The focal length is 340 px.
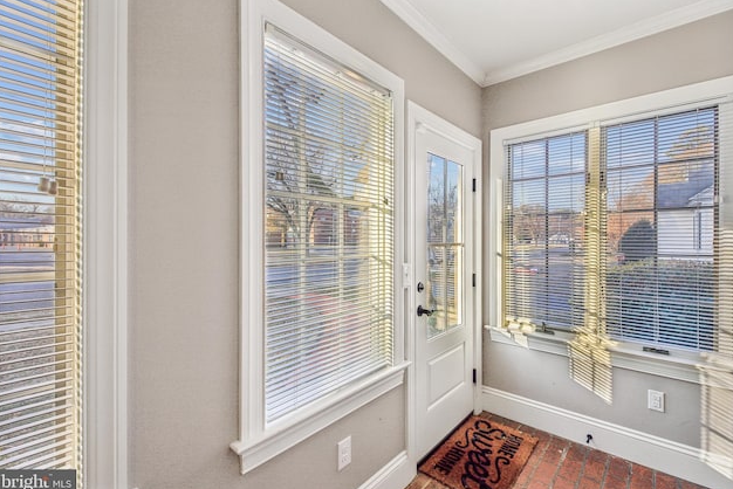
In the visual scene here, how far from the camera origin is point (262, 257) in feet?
4.01

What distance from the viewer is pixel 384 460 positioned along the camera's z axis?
1.79 metres

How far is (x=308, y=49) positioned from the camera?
1385 millimetres

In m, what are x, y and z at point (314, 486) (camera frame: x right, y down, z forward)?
(-0.22, 1.01, 1.41)

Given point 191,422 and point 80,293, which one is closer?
point 80,293

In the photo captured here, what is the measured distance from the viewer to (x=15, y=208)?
0.80 meters

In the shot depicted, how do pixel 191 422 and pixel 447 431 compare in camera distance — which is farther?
pixel 447 431

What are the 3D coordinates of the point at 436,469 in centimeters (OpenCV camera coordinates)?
(42, 137, 204)

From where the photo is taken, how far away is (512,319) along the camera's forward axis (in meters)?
2.63

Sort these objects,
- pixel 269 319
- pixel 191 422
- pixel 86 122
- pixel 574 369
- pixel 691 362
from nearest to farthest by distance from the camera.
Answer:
pixel 86 122
pixel 191 422
pixel 269 319
pixel 691 362
pixel 574 369

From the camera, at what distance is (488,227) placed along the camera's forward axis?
8.89ft

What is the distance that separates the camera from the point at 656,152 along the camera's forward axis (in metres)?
2.05

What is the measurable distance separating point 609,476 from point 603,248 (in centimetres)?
138

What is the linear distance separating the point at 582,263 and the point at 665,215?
528mm

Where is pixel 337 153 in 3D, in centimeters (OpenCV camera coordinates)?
(-13, -41, 153)

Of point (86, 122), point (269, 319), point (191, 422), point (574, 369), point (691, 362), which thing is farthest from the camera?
point (574, 369)

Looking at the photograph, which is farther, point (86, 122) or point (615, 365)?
point (615, 365)

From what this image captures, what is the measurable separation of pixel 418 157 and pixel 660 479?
237 cm

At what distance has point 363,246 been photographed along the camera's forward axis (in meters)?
1.67

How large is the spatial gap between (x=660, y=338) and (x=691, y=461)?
693 millimetres

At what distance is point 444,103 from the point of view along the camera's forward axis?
2.29 meters

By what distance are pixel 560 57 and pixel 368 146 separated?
172cm

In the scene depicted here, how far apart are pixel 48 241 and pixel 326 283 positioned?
0.89 m
